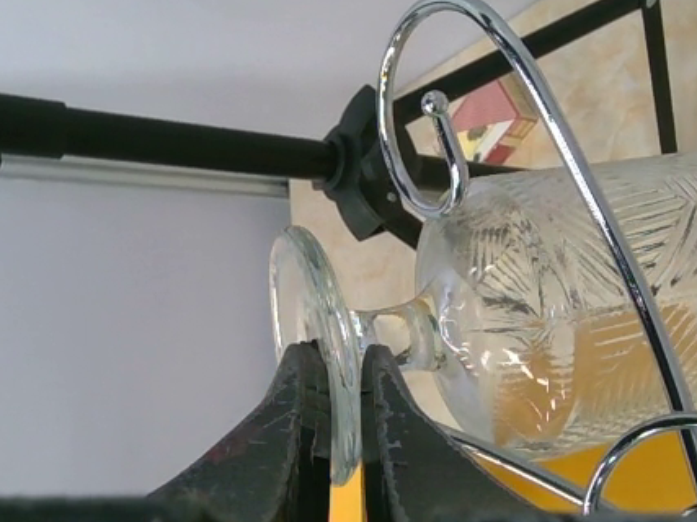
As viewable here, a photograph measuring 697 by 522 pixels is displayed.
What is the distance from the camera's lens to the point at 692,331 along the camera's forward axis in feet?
0.476

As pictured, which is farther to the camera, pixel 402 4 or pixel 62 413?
pixel 62 413

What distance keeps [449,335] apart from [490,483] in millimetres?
71

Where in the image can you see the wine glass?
[621, 292]

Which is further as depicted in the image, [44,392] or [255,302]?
[255,302]

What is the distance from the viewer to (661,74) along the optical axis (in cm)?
37.4

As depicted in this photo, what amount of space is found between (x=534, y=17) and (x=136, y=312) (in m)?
0.598

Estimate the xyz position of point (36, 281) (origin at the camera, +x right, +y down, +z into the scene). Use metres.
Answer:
(-0.374, 0.024, 0.854)

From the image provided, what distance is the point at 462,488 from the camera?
7.6cm

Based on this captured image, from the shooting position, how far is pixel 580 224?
0.479ft

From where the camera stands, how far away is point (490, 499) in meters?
0.072

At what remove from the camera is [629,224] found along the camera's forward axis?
148 mm

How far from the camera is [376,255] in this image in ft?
2.589

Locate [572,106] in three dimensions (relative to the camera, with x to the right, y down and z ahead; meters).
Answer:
(0.177, -0.122, 0.553)

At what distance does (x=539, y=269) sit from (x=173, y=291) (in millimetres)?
839

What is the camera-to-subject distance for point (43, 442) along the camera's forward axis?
0.826 m

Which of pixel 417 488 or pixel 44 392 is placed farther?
pixel 44 392

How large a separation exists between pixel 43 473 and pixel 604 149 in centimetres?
70.2
